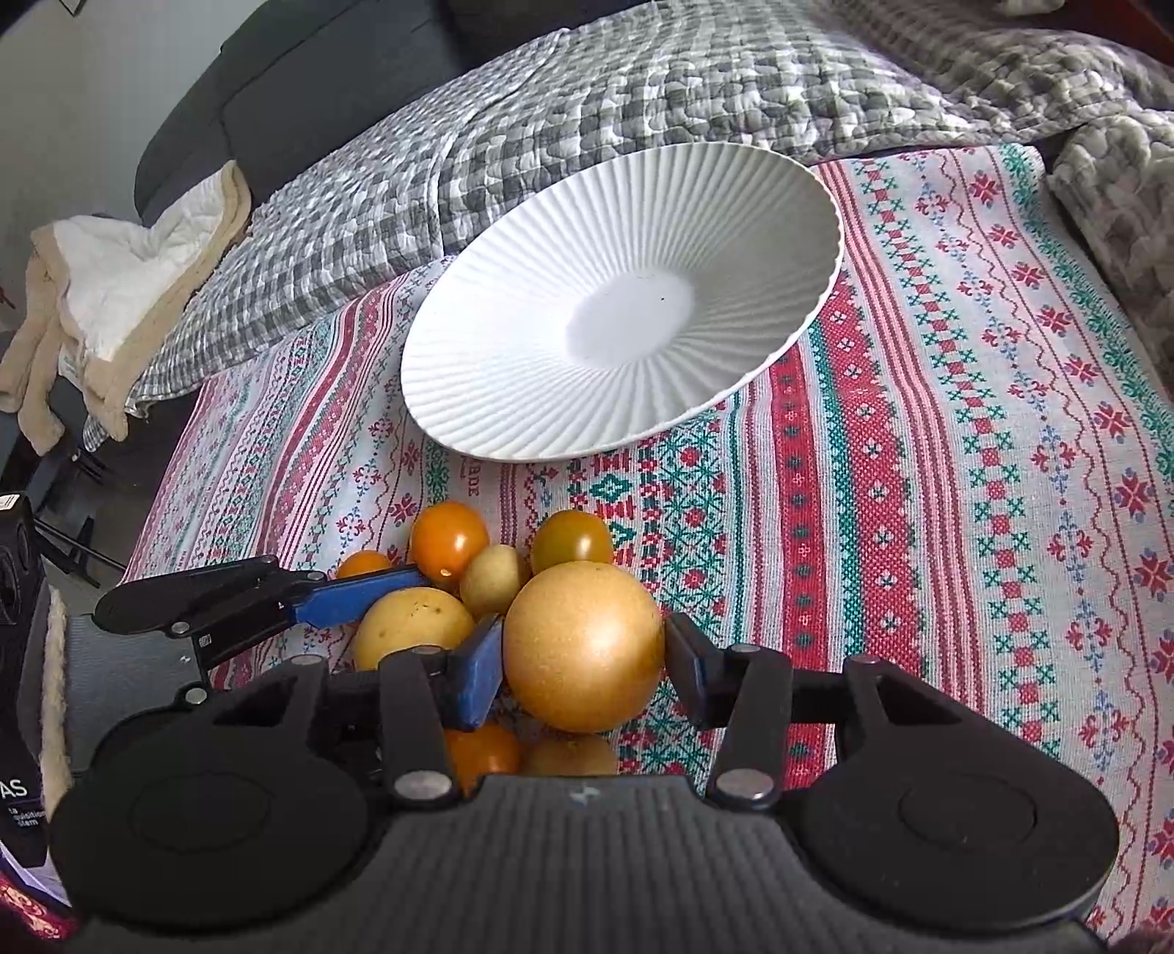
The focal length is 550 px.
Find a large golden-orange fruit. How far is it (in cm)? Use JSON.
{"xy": [585, 637], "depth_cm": 11.8}
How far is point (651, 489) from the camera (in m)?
0.197
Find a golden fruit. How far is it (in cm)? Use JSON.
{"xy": [409, 617], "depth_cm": 18.1}
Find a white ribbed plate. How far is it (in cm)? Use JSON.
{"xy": [629, 296], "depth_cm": 25.9}
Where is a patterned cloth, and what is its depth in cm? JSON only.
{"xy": [813, 81], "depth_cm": 23.3}
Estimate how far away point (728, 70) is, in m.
0.261
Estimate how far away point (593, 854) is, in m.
0.046
